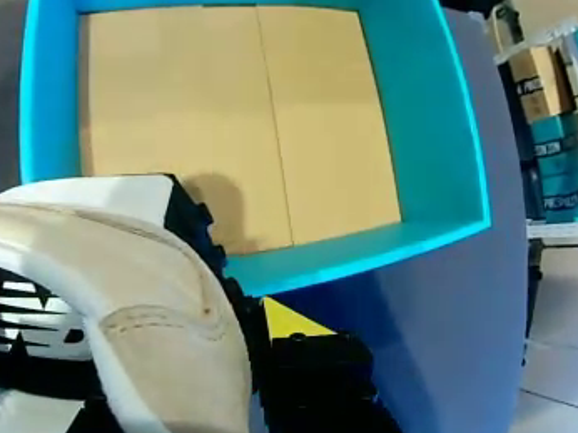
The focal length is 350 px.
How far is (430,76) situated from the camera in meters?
0.332

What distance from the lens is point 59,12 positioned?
21.5 cm

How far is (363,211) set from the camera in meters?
0.404

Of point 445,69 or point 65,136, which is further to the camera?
point 445,69

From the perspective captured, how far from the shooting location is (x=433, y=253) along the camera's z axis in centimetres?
45.0

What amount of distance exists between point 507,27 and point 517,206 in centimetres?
211.6

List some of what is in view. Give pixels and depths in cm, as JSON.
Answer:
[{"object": "shoebox", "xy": [246, 111], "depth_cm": 35.7}, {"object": "shoe", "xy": [14, 263], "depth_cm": 6.2}]

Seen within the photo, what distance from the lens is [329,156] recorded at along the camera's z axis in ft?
1.281

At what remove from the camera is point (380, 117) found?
16.47 inches

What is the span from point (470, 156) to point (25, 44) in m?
0.385

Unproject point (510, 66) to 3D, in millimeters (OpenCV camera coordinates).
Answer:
(966, -580, 1174)

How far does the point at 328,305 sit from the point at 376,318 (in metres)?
0.073

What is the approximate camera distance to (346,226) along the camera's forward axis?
39.6cm

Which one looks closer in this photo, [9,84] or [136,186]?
[136,186]

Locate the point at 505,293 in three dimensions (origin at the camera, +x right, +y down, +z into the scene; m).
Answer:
(0.376, 0.142, 0.515)

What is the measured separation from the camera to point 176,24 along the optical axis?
12.94 inches

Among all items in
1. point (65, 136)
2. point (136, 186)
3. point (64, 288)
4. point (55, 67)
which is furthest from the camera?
point (65, 136)

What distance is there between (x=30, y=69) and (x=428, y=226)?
0.369m
